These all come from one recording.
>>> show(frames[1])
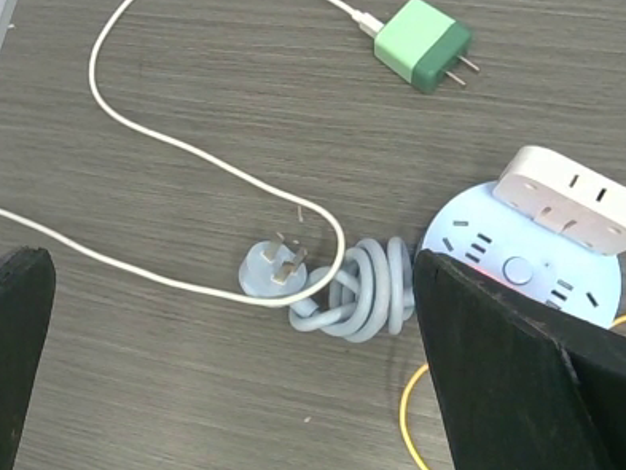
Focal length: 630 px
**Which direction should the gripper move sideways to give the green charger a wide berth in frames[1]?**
left

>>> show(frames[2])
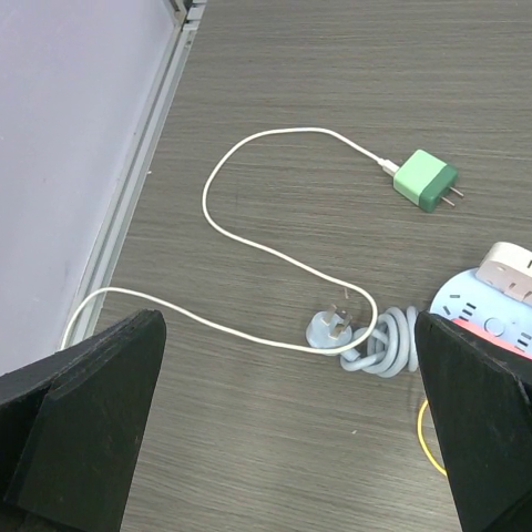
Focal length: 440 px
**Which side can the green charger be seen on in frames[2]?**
right

